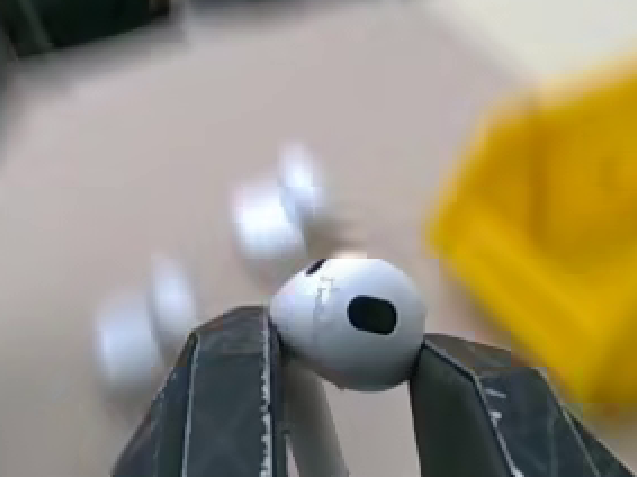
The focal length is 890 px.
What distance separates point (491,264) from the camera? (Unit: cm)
35.4 centimetres
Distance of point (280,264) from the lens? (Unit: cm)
42.0 centimetres
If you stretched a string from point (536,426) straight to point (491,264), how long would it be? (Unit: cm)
28.8 centimetres
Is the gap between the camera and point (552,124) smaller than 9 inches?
no
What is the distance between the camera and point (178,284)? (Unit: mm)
394 millimetres
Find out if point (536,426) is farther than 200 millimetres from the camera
no
